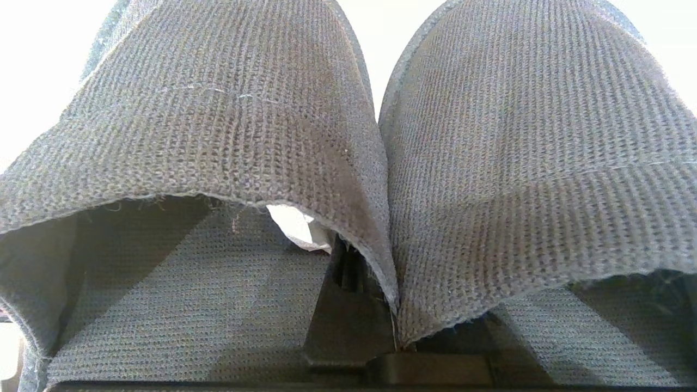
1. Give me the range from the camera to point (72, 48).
Close to 46.9 cm.
